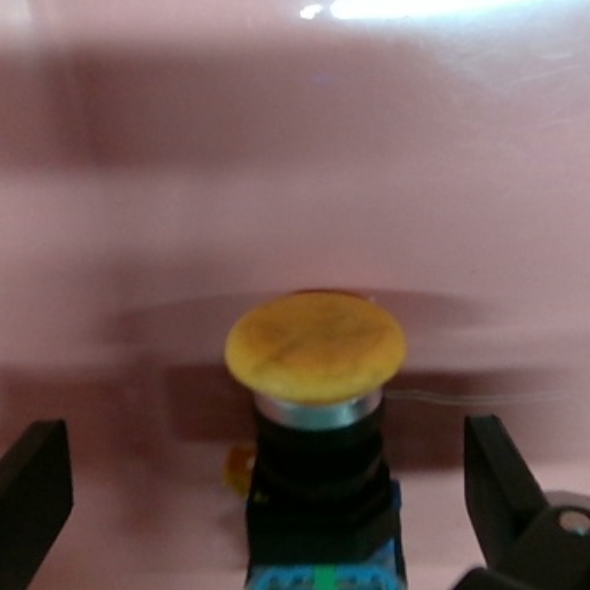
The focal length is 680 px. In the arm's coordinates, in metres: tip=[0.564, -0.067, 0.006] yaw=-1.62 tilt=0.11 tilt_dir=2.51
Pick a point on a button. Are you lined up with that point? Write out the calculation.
Button: pixel (315, 454)
Spot straight below the gripper: (270, 449)
Offset right in the picture ~ 0.012 m
Offset up in the picture ~ 0.009 m
Picture right, in the arm's axes = (cos(yaw), sin(yaw)) = (cos(-1.62), sin(-1.62)) = (-0.049, -0.999)
Picture up, in the arm's axes = (-sin(yaw), cos(yaw)) = (0.999, -0.049)
Move = offset right * picture right + offset up * picture up = 0.012 * (-0.049, -0.999) + 0.009 * (0.999, -0.049) = (0.008, -0.012) m
Goal = tip + move = (0.564, -0.067) + (0.008, -0.012) = (0.572, -0.079) m
Length of the move = sqrt(0.008**2 + (-0.012)**2) = 0.014 m
Lined up (within 0.02 m)? 0.014 < 0.02, so yes
